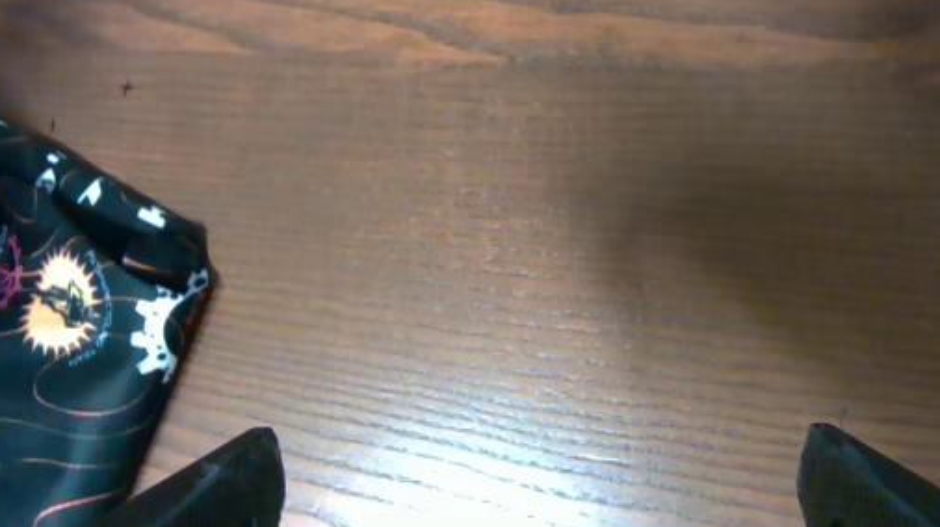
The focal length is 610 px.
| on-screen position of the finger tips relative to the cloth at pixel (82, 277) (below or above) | below |
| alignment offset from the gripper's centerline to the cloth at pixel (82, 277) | left by 17 centimetres, down by 3 centimetres |
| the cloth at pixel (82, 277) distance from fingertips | 22 centimetres |
